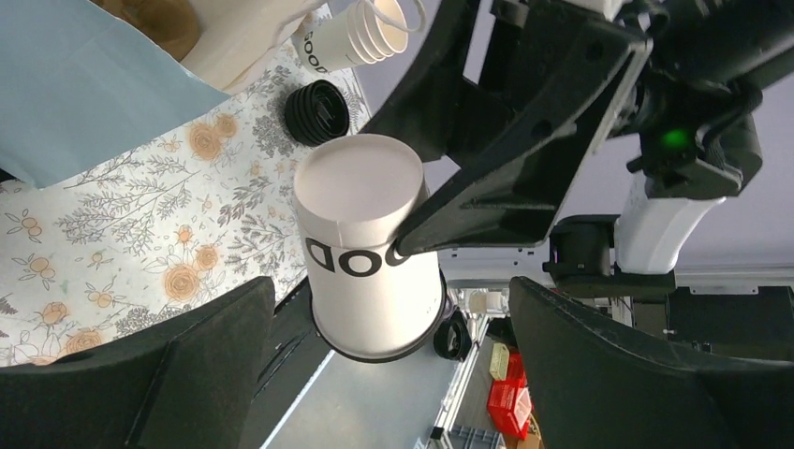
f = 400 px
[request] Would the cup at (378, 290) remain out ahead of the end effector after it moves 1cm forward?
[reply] yep
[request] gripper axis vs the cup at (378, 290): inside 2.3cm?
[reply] nope
